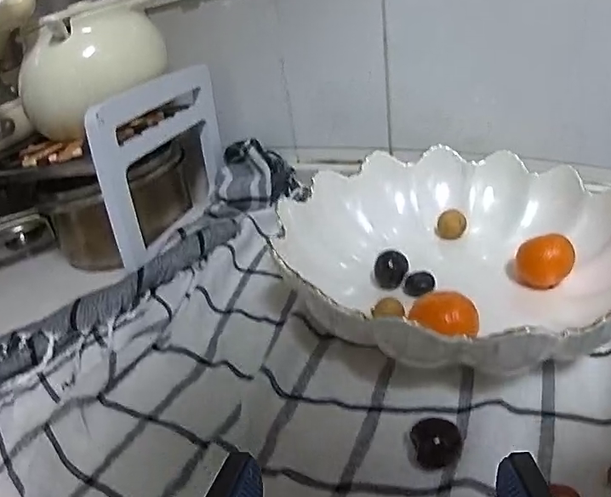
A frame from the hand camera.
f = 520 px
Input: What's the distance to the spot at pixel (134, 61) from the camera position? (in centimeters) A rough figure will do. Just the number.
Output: 46
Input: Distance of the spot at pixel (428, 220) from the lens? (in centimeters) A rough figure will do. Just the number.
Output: 47
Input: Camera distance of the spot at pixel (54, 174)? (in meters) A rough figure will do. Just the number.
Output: 0.43
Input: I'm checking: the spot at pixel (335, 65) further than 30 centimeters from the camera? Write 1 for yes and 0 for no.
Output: 1
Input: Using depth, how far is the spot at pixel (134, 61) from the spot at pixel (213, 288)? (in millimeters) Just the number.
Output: 231
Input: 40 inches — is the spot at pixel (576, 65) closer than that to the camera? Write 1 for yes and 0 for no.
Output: 1
